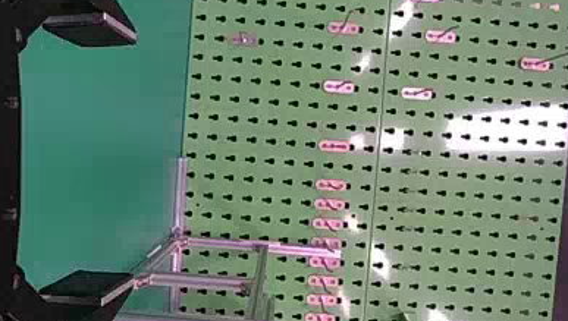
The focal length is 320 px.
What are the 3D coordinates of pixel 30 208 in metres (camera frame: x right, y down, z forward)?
(-0.267, 0.051, 0.331)

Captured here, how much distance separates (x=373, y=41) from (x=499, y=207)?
545 millimetres

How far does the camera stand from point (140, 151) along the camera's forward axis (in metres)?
0.57

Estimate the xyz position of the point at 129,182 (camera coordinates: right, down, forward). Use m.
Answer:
(-0.266, 0.038, 0.546)

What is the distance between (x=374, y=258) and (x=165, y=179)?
0.56m

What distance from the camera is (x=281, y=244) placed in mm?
806

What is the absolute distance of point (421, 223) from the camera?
0.82m

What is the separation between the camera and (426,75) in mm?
808

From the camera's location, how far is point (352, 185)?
0.82m

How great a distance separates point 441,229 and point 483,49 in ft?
1.58

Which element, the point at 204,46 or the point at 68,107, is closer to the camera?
the point at 68,107

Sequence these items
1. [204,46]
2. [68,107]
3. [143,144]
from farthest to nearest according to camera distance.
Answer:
[204,46] > [143,144] > [68,107]

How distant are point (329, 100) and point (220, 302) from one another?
0.59 meters

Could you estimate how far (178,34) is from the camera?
28.44 inches

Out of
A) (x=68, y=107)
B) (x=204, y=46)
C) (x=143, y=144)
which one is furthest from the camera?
(x=204, y=46)

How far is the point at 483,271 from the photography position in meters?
0.83

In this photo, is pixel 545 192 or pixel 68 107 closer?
pixel 68 107

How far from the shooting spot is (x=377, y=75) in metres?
0.81

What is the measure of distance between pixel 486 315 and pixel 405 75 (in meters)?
0.67

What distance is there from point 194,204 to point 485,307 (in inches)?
31.92

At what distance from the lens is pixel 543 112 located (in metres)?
0.81

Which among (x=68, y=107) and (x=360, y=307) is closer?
(x=68, y=107)

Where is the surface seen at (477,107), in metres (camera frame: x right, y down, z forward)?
(0.502, -0.137, 0.812)
